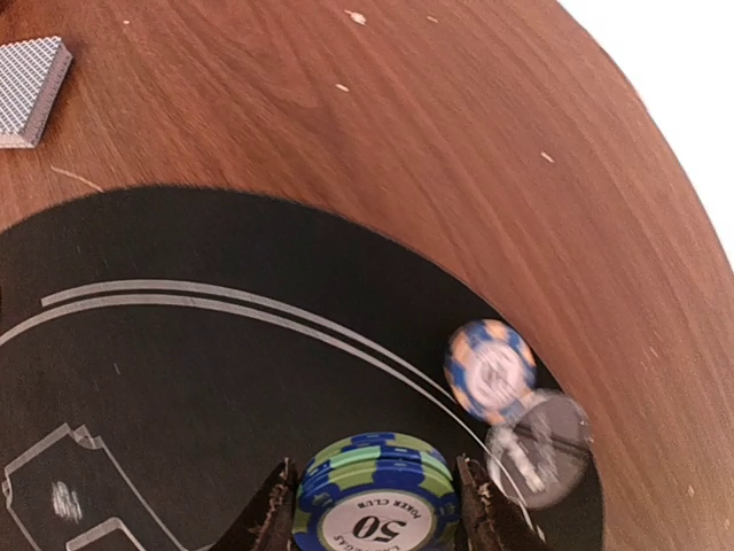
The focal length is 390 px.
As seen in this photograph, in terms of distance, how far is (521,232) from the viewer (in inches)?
7.62

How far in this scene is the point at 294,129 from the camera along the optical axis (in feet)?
0.582

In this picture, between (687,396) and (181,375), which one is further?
(687,396)

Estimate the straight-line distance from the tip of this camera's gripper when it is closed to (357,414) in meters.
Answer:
0.070

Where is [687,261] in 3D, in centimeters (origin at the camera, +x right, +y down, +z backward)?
(23.3, -0.9, -22.3)

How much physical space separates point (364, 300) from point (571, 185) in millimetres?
142

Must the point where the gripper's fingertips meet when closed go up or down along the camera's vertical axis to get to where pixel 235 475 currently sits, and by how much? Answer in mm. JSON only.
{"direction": "down", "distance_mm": 34}

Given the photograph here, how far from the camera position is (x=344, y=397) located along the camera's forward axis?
16.2 cm

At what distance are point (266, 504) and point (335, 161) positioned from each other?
0.149m

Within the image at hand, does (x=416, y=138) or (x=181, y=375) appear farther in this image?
(x=416, y=138)

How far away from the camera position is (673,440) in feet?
0.656

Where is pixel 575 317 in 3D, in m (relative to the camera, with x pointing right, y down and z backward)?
(0.111, 0.024, -0.194)

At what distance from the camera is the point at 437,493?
0.075 meters

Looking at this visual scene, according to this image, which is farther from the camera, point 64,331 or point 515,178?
point 515,178

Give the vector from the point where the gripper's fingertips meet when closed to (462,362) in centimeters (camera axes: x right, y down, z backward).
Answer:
(3.6, -1.7, -6.6)

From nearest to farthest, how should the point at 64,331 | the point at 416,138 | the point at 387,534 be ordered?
the point at 387,534
the point at 64,331
the point at 416,138

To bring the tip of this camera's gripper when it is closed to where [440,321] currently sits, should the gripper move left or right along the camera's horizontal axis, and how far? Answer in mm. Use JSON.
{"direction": "right", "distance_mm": 29}

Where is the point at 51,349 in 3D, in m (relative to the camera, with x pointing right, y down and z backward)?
(-0.151, 0.036, -0.137)

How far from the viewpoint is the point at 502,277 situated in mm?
188

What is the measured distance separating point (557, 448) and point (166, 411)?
187mm

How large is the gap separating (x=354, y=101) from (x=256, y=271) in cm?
9.9

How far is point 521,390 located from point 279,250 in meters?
0.124

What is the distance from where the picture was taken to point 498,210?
19.3 cm

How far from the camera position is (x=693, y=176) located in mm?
241

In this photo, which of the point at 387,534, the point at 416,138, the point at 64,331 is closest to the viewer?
the point at 387,534

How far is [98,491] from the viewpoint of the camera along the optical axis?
131 millimetres

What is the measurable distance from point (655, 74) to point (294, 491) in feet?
1.179
